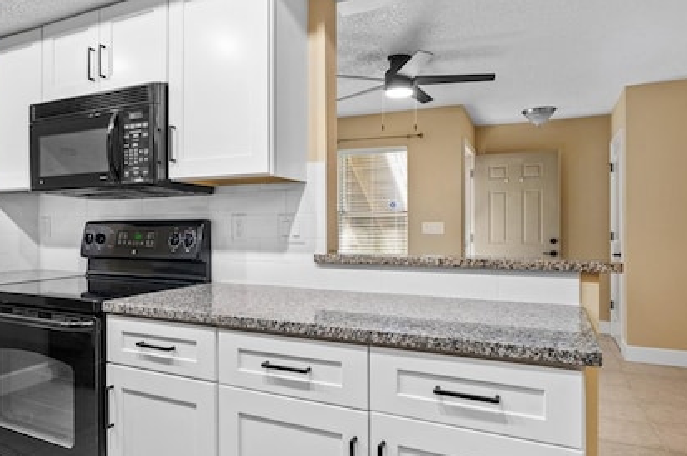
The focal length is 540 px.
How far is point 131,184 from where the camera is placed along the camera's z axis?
6.86 feet

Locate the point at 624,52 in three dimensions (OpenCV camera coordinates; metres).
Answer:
(1.96, -1.24, 4.11)

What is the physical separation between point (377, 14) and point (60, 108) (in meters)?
1.88

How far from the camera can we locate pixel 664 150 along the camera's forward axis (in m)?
4.96

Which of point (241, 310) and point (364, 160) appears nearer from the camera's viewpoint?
point (241, 310)

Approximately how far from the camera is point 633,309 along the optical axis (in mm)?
5116

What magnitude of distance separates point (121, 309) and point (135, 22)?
1223 mm

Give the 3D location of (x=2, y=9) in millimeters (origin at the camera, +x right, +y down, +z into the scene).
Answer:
(-1480, -954, 2179)

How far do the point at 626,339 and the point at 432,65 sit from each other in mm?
2990

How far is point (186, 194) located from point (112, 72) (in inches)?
24.5

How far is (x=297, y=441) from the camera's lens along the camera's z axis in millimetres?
1470

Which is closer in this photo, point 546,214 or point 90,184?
point 90,184

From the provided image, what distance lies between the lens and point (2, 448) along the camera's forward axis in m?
1.88

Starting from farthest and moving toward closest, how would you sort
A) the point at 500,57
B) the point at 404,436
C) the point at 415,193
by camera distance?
the point at 415,193, the point at 500,57, the point at 404,436

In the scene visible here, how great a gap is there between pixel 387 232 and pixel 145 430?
481 centimetres

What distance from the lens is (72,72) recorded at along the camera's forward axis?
2287 mm

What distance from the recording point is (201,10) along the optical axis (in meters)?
2.03

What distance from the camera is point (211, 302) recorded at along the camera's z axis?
176 cm

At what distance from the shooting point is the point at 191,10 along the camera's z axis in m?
2.04

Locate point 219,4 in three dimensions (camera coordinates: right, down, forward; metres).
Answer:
(-0.47, -0.85, 2.00)

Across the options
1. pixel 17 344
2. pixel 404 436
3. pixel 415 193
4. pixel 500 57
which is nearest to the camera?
pixel 404 436

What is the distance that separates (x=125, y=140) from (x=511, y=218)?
17.1 ft

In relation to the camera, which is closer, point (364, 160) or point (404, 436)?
point (404, 436)
